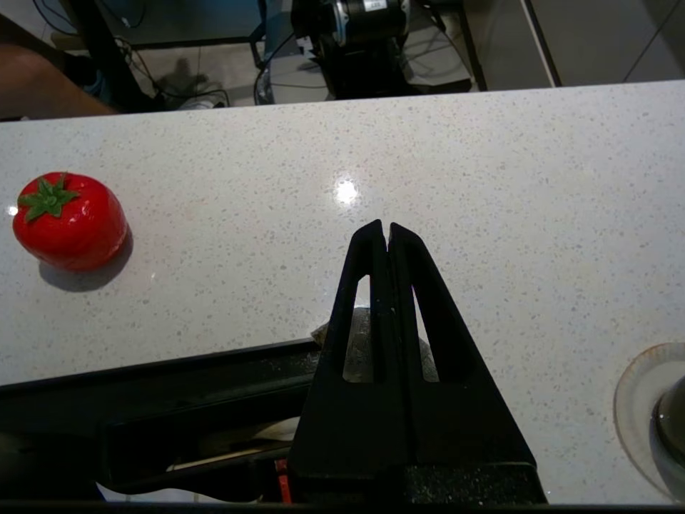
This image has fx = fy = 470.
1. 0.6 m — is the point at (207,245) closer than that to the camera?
Yes
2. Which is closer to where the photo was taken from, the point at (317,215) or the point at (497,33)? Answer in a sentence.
Pretty sure it's the point at (317,215).
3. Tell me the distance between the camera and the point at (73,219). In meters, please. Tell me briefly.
Approximately 0.34 m.
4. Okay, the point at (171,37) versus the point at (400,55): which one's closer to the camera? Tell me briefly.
Looks like the point at (400,55).
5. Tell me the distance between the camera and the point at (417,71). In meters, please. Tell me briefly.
1.32 m from the camera.
